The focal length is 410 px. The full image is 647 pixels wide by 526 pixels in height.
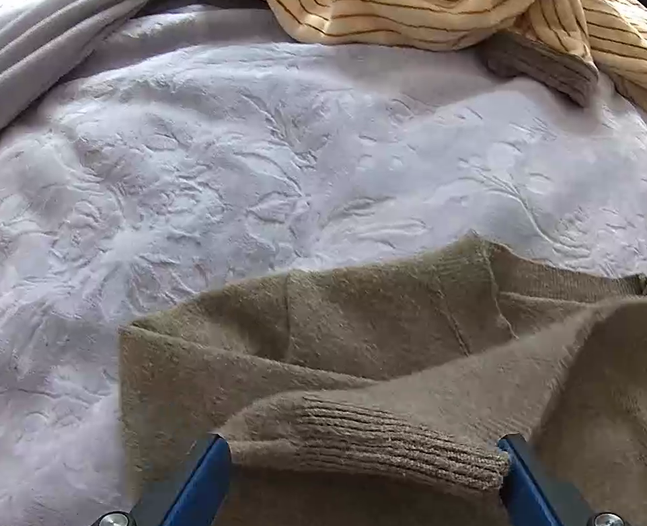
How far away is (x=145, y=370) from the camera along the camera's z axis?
17.0 centimetres

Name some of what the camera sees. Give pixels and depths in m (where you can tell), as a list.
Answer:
- sleeve [425, 399]
- ribbed cuff [377, 446]: 0.111 m

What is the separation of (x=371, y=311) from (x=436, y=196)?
0.108 m

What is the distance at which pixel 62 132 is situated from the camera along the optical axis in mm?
298

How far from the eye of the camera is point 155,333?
177 mm

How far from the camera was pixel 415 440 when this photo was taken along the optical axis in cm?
10.8

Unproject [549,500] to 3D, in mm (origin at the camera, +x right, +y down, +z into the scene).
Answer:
(50, 52, 72)

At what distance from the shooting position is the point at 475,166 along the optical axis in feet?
0.939

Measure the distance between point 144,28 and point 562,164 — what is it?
45.3cm

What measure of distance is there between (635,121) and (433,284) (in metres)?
0.389

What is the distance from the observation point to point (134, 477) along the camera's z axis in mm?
150

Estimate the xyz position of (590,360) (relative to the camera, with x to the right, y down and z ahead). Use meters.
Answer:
(0.140, 0.047, 0.183)

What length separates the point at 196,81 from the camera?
32.9 cm

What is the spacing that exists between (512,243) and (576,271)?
0.051 m

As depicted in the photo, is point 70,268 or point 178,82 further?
point 178,82

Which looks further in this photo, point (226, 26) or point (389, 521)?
point (226, 26)

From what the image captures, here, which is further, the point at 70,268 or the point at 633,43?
the point at 633,43

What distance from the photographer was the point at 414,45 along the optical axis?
0.392 metres
